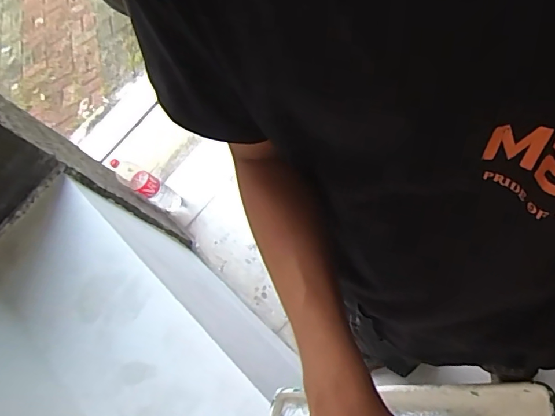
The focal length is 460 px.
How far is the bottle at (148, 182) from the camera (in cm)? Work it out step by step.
Edge pixels: (109, 159), (180, 209)
Actual span: about 33.2 cm
Span in the image = sqrt((180 - 109)^2 + (209 - 159)^2) = 87 px
Depth = focal length * actual span / span in the image = 460 * 33.2 / 87 = 175.5 cm
